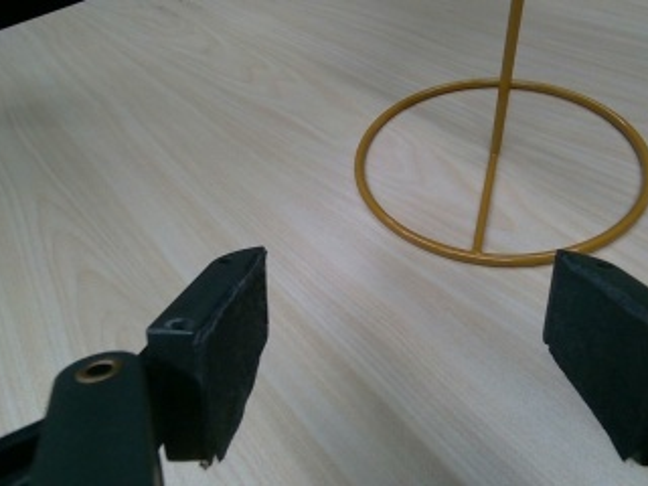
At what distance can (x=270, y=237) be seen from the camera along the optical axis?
9.28 inches

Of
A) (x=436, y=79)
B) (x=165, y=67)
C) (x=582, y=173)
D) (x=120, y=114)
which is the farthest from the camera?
(x=165, y=67)

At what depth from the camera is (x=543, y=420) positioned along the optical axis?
0.491 feet

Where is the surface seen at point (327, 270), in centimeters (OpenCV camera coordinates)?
(0.2, 1.3, 21.4)

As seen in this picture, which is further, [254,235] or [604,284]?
[254,235]

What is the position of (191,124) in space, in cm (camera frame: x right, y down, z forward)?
(-9.4, -8.5, 32.5)

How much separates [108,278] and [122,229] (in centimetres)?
3.5

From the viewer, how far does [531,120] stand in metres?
0.261

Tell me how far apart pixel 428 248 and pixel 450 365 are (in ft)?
0.198

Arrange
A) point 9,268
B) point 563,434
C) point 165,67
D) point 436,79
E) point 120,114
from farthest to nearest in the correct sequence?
point 165,67 → point 120,114 → point 436,79 → point 9,268 → point 563,434

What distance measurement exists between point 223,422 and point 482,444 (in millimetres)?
111

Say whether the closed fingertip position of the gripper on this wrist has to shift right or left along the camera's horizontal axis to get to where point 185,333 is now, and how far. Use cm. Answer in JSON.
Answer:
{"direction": "left", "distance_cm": 3.9}

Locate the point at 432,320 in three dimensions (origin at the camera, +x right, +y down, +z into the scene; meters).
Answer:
(0.047, 0.033, 0.185)

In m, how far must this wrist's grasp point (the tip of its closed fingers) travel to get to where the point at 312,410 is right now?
0.086

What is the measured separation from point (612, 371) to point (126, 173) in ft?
0.970

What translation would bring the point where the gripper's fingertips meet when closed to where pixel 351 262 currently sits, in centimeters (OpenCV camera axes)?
(-0.5, 0.3, 10.3)

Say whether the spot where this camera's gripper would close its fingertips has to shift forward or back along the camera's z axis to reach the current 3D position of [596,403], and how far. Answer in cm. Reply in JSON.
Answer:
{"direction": "back", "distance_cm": 3.3}

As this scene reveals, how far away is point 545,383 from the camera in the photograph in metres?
0.158

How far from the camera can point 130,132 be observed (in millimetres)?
333

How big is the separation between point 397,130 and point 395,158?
28mm

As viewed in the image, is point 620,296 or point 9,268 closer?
point 620,296

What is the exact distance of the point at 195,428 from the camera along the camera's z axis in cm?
7.0

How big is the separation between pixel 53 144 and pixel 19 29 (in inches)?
11.49

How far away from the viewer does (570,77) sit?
0.285m

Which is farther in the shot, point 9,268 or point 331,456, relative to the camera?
point 9,268

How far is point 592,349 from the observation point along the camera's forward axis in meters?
0.079

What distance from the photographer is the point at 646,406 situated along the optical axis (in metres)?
0.065
